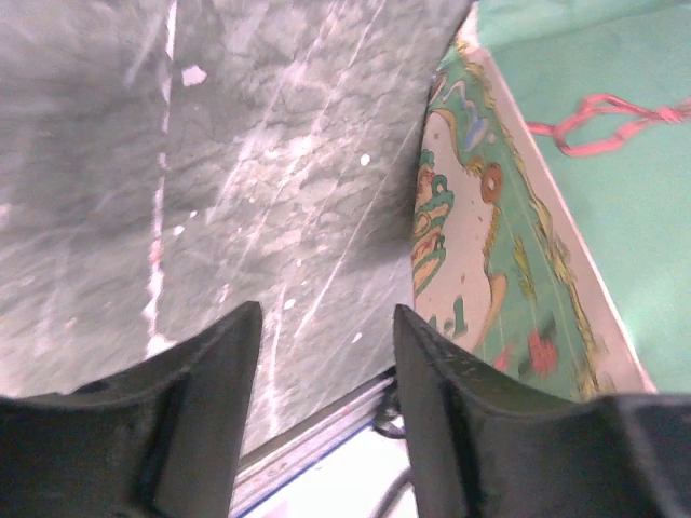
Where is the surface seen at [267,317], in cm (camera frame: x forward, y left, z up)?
(24.5, 4.5, -3.2)

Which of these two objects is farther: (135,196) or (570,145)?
(570,145)

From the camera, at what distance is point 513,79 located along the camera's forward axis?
197mm

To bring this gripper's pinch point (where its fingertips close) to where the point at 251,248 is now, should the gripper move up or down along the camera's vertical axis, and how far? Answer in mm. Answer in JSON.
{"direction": "up", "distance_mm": 25}

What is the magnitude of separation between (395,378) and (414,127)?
0.301 m

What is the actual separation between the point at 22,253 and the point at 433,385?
5.29 inches

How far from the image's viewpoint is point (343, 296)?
296mm

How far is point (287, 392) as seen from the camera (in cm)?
30.7

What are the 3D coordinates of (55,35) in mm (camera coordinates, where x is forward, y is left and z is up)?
(113, 78, 61)

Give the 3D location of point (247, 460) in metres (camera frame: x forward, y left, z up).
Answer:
(0.321, 0.074, -0.152)

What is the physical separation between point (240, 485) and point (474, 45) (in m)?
0.341

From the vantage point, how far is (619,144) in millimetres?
166

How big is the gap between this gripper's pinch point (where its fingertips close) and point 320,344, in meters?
0.164

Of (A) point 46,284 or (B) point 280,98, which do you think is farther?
(B) point 280,98

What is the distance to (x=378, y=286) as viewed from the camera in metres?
0.328

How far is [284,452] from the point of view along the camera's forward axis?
1.160 feet

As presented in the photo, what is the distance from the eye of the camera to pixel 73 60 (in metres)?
0.119

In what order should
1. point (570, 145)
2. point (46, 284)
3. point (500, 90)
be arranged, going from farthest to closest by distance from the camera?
point (500, 90)
point (570, 145)
point (46, 284)

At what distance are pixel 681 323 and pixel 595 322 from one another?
0.025 metres

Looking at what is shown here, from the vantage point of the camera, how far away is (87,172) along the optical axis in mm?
136

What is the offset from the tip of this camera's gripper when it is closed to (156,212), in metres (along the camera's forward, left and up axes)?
(0.011, 0.073, 0.038)

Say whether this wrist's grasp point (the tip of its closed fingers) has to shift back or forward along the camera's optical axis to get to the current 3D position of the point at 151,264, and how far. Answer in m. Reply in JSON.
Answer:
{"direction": "forward", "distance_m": 0.022}

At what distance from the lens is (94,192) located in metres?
0.141

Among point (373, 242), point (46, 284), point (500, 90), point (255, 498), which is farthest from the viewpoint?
point (255, 498)

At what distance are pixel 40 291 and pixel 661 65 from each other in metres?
0.256

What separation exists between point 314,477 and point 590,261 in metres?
0.372

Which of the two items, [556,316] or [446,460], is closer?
[446,460]
